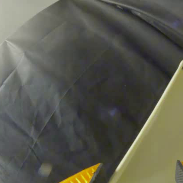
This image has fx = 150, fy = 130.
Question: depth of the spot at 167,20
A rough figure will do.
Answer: 69 centimetres

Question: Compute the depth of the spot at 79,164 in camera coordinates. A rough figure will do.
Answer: 63 centimetres

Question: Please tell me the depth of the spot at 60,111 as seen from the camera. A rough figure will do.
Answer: 72 centimetres

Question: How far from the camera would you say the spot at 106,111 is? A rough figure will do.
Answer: 69 centimetres

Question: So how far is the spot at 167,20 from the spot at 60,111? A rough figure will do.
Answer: 84 centimetres

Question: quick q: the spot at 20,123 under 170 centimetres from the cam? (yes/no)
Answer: yes

